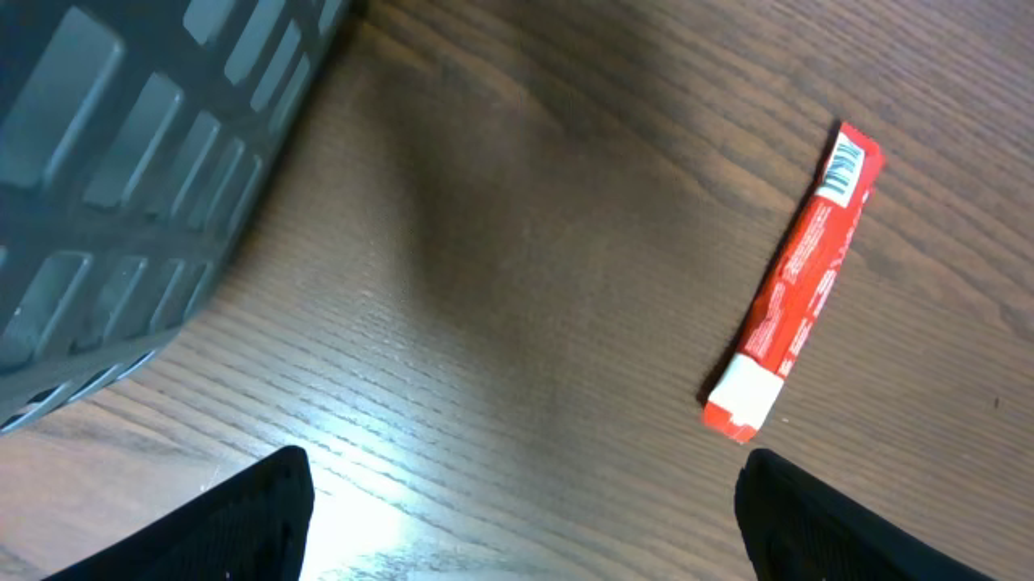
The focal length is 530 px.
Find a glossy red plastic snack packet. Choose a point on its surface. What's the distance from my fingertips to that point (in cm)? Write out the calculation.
Where the fingertips would meet: at (515, 476), depth ~ 9.5 cm
Glossy red plastic snack packet: at (798, 281), depth ~ 23.6 cm
Forward = object depth - fingertip depth = 23.6 - 9.5 = 14.1 cm
Right of the fingertips ~ 12.7 cm
Down from the fingertips ~ -3.8 cm
Distance = sqrt(forward**2 + right**2 + down**2) = sqrt(14.1**2 + 12.7**2 + (-3.8)**2) = 19.4 cm
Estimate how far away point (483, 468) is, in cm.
22.5
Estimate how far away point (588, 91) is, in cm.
23.4
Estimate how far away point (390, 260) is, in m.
0.221
